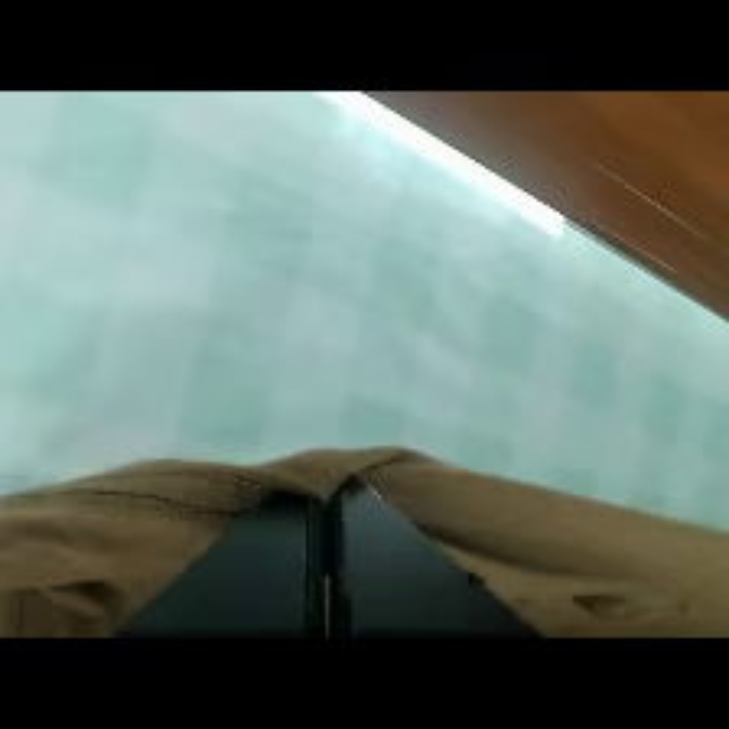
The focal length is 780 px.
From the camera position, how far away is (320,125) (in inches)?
14.64

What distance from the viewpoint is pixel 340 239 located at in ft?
1.234

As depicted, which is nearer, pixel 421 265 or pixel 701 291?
pixel 421 265

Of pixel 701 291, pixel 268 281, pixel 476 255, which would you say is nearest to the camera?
pixel 268 281

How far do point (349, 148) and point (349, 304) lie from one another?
77 mm

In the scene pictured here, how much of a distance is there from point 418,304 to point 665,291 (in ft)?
0.712

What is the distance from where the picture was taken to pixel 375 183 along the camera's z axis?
1.277ft

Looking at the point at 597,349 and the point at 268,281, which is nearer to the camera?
the point at 268,281

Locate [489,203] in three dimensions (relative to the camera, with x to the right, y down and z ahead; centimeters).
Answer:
(8.3, -9.6, 43.3)

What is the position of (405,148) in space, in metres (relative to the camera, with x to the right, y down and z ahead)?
(0.034, -0.118, 0.401)

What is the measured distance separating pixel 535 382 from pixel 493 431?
0.045m

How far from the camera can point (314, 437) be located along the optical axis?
0.362 m

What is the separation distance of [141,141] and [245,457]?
0.140m

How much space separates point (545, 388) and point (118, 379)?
0.251m

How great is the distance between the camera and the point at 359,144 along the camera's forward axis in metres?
0.384

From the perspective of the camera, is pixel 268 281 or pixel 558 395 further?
pixel 558 395

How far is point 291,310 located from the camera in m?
0.359

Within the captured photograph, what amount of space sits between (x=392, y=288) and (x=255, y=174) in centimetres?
8.9

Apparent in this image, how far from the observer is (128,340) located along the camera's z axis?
1.034ft

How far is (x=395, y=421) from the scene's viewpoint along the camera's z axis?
15.33 inches

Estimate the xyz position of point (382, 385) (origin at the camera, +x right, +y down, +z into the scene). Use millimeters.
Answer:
(21, 4, 386)

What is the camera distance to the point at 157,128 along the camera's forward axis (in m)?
0.326

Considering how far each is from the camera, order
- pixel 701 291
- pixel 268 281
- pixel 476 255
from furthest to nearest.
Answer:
pixel 701 291
pixel 476 255
pixel 268 281
